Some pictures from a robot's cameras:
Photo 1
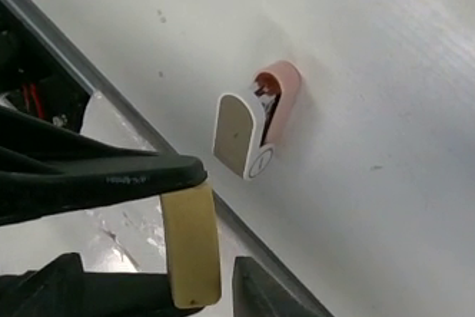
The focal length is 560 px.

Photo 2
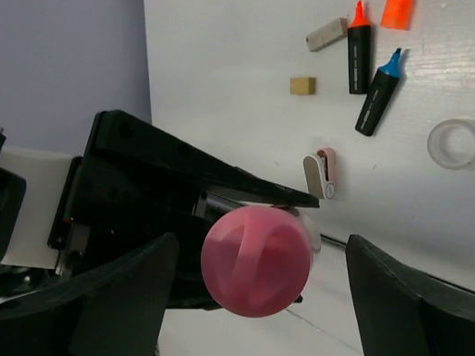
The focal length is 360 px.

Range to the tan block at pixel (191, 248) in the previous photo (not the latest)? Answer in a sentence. Measured from the camera, the tan block at pixel (191, 248) in the previous photo (not the latest) is 146 mm away.
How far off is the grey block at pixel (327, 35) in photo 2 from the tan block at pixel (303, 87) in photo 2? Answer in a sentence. The estimated distance from the grey block at pixel (327, 35) in photo 2 to the tan block at pixel (303, 87) in photo 2 is 69 mm.
